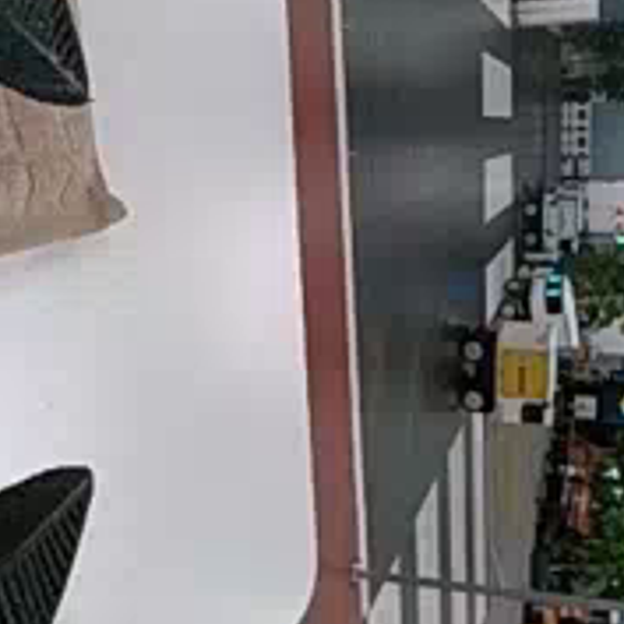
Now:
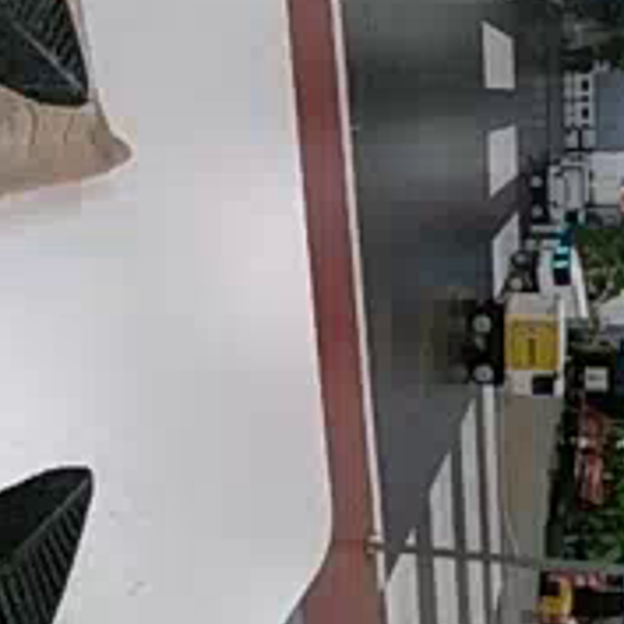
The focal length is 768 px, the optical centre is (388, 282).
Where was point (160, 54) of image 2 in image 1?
[162, 112]
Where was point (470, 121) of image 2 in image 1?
[467, 149]
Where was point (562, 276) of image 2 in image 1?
[554, 305]
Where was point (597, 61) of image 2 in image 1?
[595, 92]
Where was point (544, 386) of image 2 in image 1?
[534, 414]
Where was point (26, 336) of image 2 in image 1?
[20, 397]
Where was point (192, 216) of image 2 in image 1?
[188, 269]
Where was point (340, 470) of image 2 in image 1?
[326, 496]
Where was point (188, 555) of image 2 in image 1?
[171, 607]
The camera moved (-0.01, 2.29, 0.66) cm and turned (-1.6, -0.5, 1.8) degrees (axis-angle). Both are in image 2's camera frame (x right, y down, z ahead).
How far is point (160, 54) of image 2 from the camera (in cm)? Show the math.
Match in image 1: (162, 112)
Lens distortion: small
Corrected for the turn = (162, 112) rotated by (1.6, 0.5, -1.8) degrees = (162, 97)
Parallax in y = 97 − 54 = 43 px
Pixels from centre = 97 − 282 = -185 px
Depth = (focal length × move down − pixels from centre × move ahead) ÷ parallax = (768 × 2.29 − (-185) × 0.66) ÷ 43 = (1758.72 − (-122.1)) ÷ 43 = 1880.82 ÷ 43 = 43.7 cm
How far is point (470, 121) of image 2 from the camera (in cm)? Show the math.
Match in image 1: (467, 149)
Lens distortion: small
Corrected for the turn = (467, 149) rotated by (1.6, 0.5, -1.8) degrees = (470, 124)
Parallax in y = 124 − 121 = 3 px, too small to triangulate
Depth ≈ 593.4 cm
